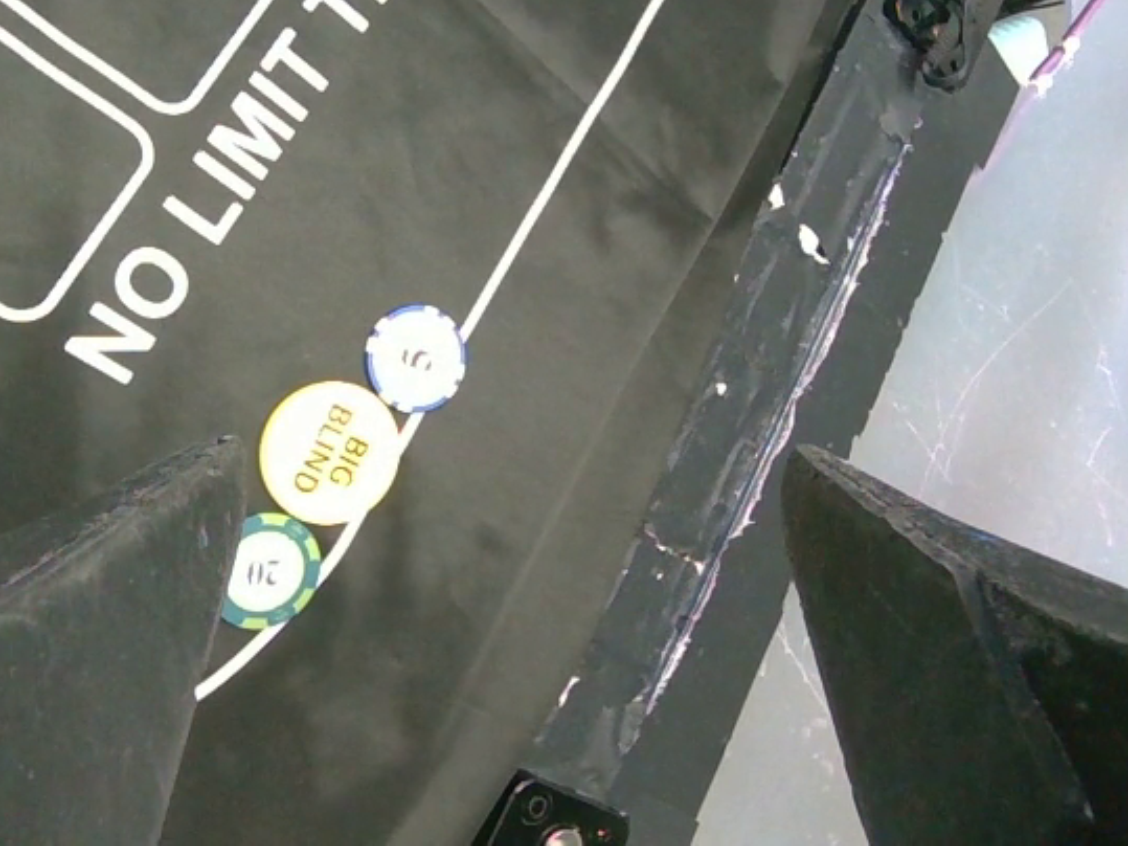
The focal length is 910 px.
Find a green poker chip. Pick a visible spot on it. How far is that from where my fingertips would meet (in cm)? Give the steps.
Where the fingertips would meet: at (508, 460), depth ≈ 14.9 cm
Green poker chip: at (271, 585), depth ≈ 31.2 cm
Ahead = object depth - fingertip depth = 31.2 - 14.9 = 16.3 cm
Right of the fingertips ≈ -8.5 cm
Down from the fingertips ≈ 6.3 cm
Total distance = √(ahead² + right² + down²) = √(16.3² + (-8.5)² + 6.3²) = 19.4 cm
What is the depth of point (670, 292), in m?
0.40
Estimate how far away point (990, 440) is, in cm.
53.3
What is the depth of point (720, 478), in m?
0.42
